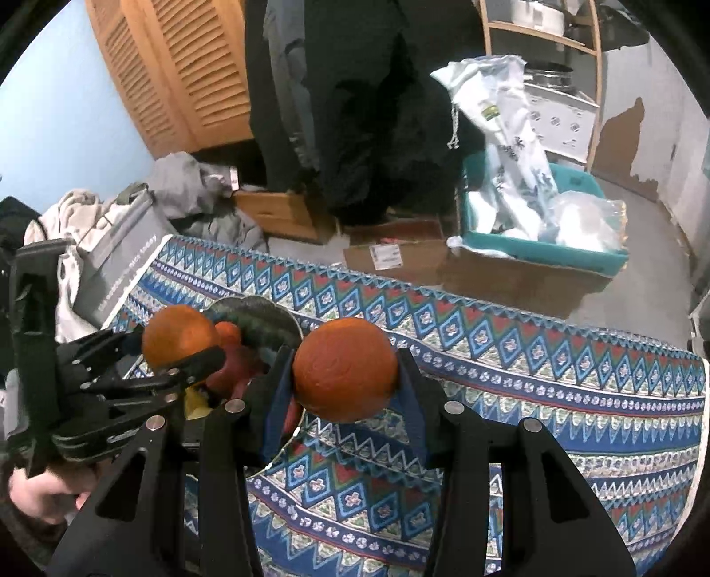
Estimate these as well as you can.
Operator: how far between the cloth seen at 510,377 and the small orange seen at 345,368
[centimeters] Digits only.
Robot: 24.1
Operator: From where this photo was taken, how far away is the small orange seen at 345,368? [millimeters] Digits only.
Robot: 96
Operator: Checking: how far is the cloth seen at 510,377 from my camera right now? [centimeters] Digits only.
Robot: 24.3
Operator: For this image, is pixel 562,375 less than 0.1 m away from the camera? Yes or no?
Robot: no
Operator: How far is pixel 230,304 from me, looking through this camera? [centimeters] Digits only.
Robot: 35.4
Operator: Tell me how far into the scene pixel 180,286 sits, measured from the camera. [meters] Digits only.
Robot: 0.451
